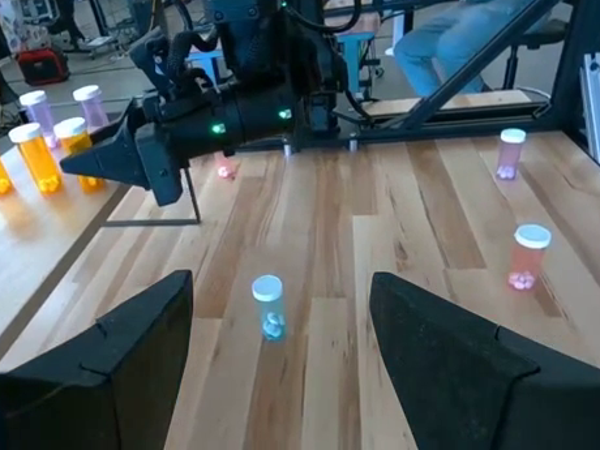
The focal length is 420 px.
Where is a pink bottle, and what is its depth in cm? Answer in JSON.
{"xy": [514, 136], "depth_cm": 52.2}
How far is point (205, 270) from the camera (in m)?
0.497
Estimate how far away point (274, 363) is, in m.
0.379
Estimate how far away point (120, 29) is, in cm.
553.4
